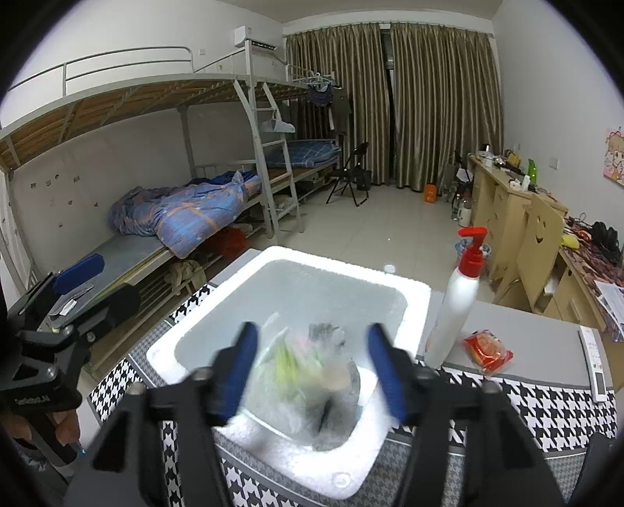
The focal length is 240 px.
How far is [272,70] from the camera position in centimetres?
279.5

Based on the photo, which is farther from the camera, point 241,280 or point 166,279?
point 166,279

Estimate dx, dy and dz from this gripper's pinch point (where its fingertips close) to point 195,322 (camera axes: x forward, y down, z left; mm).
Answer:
(45, 10, 96)

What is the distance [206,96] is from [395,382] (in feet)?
8.541

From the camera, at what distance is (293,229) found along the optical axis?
2.381 m

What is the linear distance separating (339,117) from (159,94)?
2.505 meters

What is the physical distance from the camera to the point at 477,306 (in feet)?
1.205

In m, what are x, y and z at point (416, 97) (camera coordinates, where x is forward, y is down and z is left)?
(2.532, -2.389, -1.476)

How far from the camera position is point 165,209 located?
4.058 feet

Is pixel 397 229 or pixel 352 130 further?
pixel 352 130

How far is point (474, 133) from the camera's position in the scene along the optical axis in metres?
2.433

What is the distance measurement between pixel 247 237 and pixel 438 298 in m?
1.901

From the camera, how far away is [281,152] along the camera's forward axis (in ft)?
9.879

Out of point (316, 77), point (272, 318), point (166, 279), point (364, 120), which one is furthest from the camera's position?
point (364, 120)

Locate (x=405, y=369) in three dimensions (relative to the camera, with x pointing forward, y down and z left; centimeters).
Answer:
(8.0, 4.0, -3.5)

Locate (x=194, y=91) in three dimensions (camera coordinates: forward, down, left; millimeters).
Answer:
(1410, -1451, 975)

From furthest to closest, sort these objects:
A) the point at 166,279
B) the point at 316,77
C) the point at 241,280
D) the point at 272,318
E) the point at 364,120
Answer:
the point at 364,120 → the point at 316,77 → the point at 166,279 → the point at 272,318 → the point at 241,280

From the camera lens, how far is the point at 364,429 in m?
0.101

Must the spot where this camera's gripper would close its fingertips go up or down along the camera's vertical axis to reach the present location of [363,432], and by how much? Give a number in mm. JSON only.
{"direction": "down", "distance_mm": 50}

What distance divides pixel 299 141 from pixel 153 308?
10.217 ft

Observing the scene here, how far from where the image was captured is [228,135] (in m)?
2.575

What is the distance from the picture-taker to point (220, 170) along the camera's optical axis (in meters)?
2.371

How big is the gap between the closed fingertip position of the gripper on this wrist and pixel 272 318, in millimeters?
133

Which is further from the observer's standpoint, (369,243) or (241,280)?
(369,243)

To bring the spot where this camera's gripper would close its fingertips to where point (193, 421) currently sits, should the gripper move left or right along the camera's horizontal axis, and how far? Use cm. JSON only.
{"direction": "left", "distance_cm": 3.6}

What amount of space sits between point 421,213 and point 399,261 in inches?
43.83

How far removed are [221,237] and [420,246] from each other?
1.699 meters
